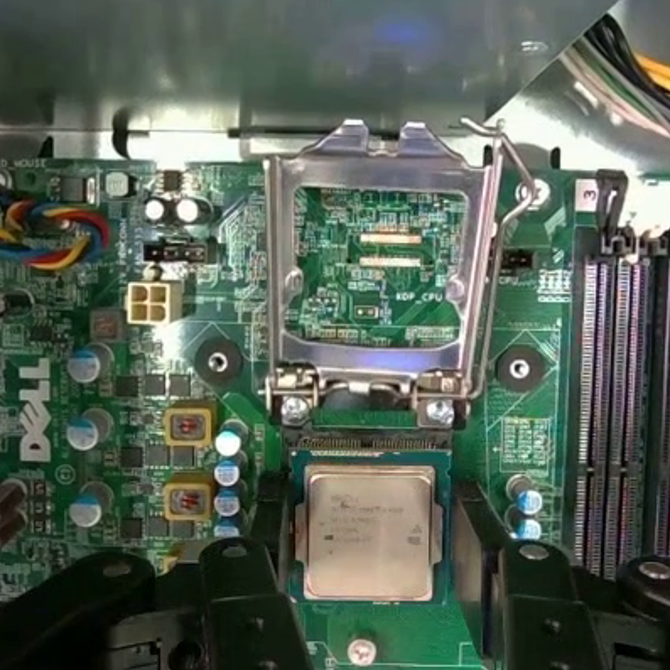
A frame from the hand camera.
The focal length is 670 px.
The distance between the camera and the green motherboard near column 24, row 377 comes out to 6.6 inches.
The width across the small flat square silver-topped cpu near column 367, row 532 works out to 1.3 inches.
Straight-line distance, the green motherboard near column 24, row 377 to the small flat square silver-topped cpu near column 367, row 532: 3.7 inches.
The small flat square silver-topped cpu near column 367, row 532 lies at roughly 6.1 inches from the camera.
